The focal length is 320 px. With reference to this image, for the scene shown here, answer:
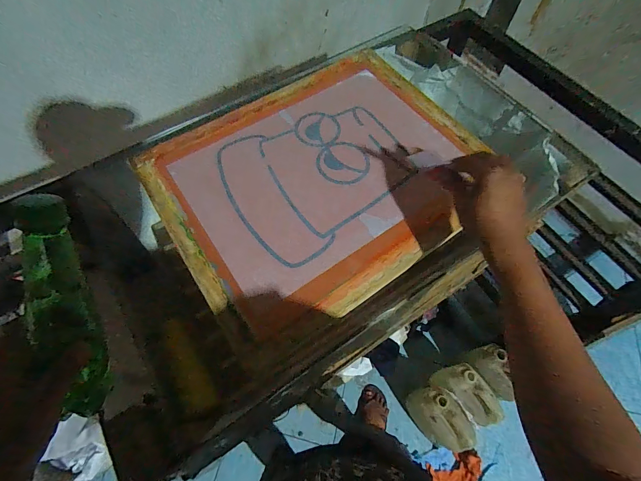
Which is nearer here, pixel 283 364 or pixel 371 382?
pixel 283 364

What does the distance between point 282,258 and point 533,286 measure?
0.305 metres

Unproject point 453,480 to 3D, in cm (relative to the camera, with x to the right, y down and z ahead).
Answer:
(48.6, 88.0, 116.0)

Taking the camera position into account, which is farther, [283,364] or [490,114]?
[490,114]

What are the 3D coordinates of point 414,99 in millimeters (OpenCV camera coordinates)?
(174, -261, 586)

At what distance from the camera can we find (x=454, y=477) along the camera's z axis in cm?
116.4

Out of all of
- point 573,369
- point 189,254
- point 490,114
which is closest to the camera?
point 573,369

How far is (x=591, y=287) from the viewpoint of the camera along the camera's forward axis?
2.941 feet

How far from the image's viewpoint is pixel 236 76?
166.5 centimetres

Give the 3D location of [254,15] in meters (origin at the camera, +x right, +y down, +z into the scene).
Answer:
(-0.314, -1.073, 1.513)

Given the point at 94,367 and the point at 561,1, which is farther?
the point at 561,1

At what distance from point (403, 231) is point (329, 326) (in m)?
0.173

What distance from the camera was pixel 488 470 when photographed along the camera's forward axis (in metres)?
1.167

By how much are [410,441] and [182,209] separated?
1.259 m

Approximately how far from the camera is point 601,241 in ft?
2.734

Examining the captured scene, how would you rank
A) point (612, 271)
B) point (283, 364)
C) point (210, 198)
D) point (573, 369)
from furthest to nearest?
point (612, 271) > point (210, 198) > point (283, 364) > point (573, 369)

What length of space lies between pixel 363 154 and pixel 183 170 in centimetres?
29.6

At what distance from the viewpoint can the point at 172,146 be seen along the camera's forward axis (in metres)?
0.550

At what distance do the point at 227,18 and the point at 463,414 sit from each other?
187.8cm

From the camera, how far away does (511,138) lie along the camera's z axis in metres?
0.683

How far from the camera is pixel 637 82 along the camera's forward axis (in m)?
1.281

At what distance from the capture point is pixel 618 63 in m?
1.299

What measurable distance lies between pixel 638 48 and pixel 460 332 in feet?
4.304
